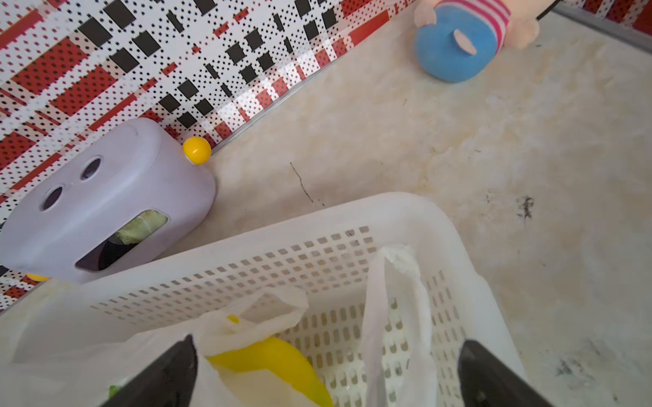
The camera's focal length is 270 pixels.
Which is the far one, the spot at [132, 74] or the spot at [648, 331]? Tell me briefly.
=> The spot at [132, 74], it's more distant.
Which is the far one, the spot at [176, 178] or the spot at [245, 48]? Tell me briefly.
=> The spot at [245, 48], it's more distant.
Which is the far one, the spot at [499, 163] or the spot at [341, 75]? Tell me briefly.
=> The spot at [341, 75], it's more distant.
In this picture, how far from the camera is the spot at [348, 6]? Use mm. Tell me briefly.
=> About 399 millimeters.
